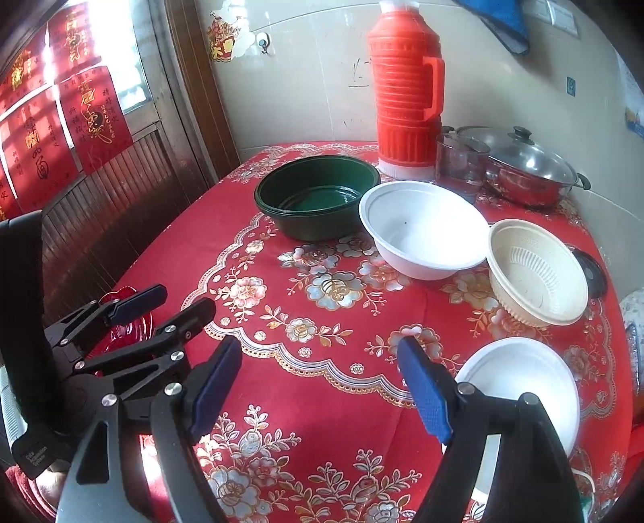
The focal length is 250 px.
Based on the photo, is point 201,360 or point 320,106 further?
point 320,106

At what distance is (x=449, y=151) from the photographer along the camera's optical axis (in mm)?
274

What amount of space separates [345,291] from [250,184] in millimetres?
362

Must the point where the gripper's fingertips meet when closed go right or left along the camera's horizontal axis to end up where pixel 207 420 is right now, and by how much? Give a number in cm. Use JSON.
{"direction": "left", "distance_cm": 4.1}

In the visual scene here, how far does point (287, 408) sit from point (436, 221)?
27.3cm

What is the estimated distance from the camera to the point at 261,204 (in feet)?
0.98

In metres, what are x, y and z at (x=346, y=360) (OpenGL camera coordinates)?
(0.024, -0.079, -0.212)

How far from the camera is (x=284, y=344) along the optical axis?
0.23 metres

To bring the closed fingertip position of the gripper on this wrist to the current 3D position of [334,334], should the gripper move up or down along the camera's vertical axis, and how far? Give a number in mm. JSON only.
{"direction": "down", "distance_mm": 24}

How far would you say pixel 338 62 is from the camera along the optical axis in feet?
1.46

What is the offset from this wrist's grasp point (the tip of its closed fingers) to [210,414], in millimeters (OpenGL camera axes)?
(-41, -16, 56)

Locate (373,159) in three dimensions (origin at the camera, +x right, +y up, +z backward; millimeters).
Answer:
(116, 242, -489)

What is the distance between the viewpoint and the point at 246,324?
0.833 ft

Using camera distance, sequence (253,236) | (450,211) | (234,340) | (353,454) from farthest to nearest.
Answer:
(253,236) → (450,211) → (353,454) → (234,340)

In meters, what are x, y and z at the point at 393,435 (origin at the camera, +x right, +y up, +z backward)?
(0.059, -0.129, -0.158)

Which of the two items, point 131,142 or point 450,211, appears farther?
point 131,142

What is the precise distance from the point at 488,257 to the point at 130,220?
30.18 inches

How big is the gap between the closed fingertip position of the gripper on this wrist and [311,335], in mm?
108

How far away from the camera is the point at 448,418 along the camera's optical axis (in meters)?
0.06

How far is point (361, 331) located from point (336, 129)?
575 millimetres

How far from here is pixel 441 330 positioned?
8.40 inches

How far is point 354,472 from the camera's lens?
0.14m

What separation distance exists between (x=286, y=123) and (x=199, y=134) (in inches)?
11.15

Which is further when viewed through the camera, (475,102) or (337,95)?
(337,95)

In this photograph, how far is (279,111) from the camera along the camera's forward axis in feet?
1.99

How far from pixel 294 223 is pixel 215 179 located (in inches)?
24.86

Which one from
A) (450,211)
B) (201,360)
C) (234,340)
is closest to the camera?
(234,340)
